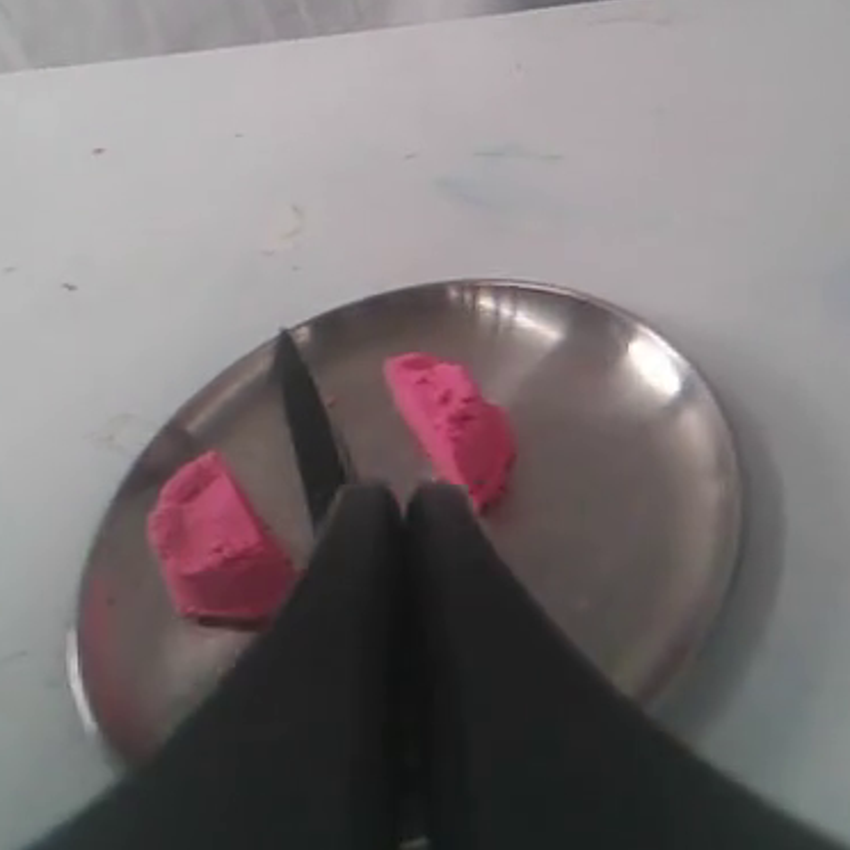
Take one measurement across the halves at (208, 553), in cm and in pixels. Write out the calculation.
Actual size ≈ 4.3 cm
Edges: (165, 582), (261, 519)
Size in pixels = sqrt((261 - 165)^2 + (582 - 519)^2) = 115 px
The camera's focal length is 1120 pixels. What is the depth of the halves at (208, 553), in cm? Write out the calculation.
Depth = focal length * actual size / size in pixels = 1120 * 4.3 / 115 = 41.9 cm
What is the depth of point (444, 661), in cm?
8.3
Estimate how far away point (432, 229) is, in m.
0.599
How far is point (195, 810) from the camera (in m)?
0.063
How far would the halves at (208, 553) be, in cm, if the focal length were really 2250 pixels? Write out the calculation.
Depth = focal length * actual size / size in pixels = 2250 * 4.3 / 115 = 84.1 cm
